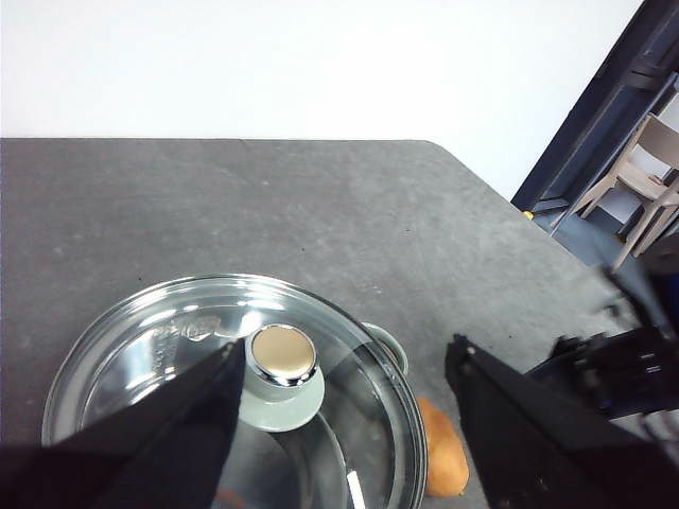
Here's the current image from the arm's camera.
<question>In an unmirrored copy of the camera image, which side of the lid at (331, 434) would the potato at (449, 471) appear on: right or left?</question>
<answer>right</answer>
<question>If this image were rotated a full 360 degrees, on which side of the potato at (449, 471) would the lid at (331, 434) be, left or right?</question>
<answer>left</answer>
